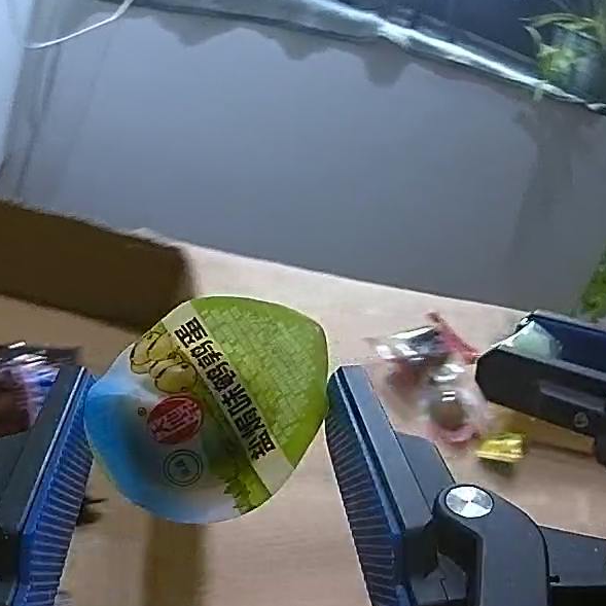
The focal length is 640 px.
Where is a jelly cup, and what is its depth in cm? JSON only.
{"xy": [210, 407], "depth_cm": 10.5}
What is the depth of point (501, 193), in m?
1.006
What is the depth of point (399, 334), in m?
0.482
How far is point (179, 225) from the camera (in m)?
0.963
